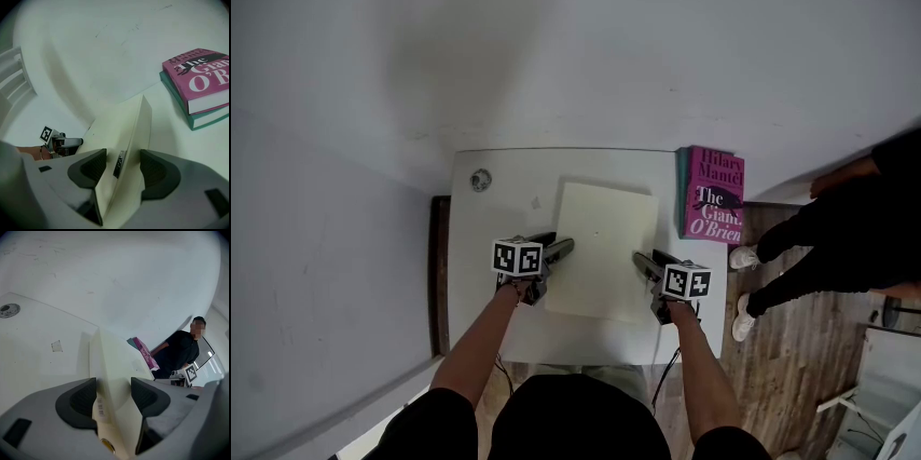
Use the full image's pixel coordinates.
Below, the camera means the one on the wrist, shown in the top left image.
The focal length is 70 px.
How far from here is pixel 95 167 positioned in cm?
7.0

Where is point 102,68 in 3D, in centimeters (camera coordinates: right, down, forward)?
(-5.7, -20.8, 27.1)

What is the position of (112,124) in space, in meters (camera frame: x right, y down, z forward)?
(-0.005, 0.020, 0.136)

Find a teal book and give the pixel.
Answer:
(219, 111)

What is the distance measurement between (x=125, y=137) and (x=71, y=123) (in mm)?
921

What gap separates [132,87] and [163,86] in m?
0.136

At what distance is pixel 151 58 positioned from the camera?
0.182 m

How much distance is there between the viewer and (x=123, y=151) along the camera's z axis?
3.34 inches

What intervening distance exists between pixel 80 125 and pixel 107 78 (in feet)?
2.294

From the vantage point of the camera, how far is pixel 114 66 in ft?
0.817

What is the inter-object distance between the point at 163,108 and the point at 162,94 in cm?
6.4

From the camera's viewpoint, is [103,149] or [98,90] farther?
[98,90]

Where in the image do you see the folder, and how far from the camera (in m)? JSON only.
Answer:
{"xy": [133, 127], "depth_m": 0.100}

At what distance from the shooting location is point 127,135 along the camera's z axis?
0.321ft

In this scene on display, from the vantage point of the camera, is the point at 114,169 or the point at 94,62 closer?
the point at 114,169

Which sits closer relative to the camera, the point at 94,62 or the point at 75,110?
the point at 94,62

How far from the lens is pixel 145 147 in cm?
10.4

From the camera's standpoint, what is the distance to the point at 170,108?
0.143 metres

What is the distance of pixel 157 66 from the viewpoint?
19.2cm
